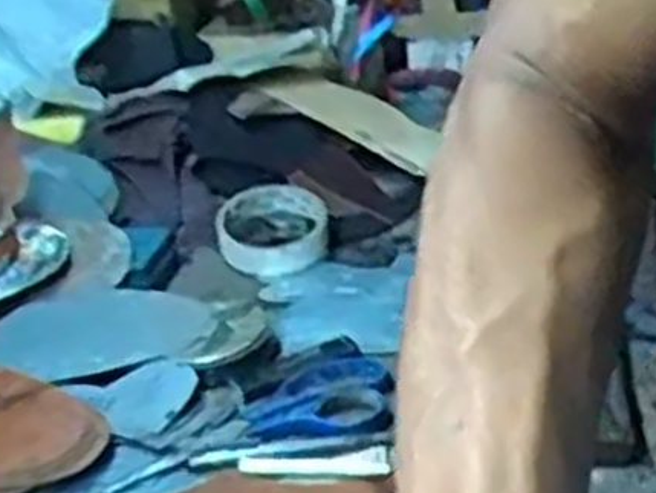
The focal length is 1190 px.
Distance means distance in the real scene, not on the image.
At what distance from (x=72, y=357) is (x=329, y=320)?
17.0 centimetres

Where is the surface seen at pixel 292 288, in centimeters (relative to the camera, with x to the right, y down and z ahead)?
(-2.6, 3.1, 87.1)

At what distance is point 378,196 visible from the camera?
0.981m

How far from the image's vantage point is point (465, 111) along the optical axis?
398mm

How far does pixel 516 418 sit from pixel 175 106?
752mm

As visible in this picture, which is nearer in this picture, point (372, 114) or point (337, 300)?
point (337, 300)

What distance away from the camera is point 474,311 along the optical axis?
14.10 inches

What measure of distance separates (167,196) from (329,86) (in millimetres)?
208

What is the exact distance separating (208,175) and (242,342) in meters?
0.296

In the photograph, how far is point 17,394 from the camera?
71.7cm

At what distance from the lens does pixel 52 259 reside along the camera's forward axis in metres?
0.890

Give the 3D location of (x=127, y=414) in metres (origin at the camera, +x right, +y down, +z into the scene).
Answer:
(-0.119, 0.100, 0.706)

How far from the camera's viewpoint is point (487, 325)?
1.162ft

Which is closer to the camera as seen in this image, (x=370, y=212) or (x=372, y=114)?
(x=370, y=212)

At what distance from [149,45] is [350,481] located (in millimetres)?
748

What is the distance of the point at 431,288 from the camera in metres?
0.371

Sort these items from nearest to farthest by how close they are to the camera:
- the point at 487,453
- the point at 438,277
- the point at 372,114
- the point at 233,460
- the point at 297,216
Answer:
the point at 487,453 → the point at 438,277 → the point at 233,460 → the point at 297,216 → the point at 372,114

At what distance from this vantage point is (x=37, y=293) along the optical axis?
871 millimetres

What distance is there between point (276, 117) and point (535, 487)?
0.758m

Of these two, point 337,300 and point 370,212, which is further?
point 370,212

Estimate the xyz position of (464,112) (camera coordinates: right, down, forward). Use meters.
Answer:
(0.046, -0.045, 0.399)

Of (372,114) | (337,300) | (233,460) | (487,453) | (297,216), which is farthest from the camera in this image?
(372,114)

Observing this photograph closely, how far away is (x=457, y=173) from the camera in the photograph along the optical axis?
38.7 centimetres
